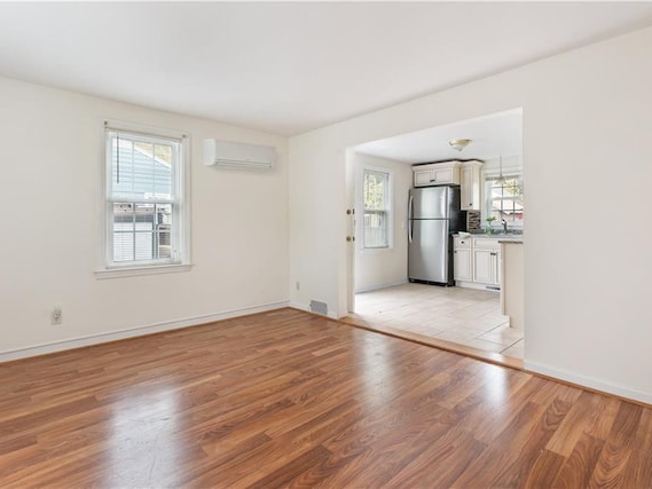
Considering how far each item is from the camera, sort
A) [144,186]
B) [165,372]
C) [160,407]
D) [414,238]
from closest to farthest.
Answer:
[160,407], [165,372], [144,186], [414,238]

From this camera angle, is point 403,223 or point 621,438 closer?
point 621,438

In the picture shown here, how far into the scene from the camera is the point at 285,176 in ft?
15.8

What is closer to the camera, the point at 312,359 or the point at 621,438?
the point at 621,438

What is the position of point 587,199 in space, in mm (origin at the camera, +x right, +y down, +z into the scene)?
(1741, -298, 2433)

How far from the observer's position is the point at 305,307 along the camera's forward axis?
4694mm

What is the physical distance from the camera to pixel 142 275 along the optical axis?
11.9 ft

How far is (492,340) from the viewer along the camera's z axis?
3420mm

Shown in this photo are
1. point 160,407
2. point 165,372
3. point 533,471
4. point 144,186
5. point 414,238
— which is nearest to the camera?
point 533,471

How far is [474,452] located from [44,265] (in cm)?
350

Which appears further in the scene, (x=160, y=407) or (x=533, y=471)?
(x=160, y=407)

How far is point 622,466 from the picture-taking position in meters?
1.66

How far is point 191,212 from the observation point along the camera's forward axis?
3.93m

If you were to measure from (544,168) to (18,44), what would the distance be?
368 centimetres

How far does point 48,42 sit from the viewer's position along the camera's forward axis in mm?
2299

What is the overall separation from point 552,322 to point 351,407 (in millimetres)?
1598

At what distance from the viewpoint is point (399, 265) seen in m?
6.81

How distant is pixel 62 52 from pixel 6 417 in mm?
2354

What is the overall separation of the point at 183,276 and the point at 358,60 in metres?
2.79

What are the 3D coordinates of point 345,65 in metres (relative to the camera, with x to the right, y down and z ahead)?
(0.14, -1.33, 2.67)

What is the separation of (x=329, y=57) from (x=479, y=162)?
15.5ft

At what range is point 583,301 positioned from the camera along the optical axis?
2.48 metres

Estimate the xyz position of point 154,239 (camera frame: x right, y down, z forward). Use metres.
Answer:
(-1.82, -0.05, 3.76)
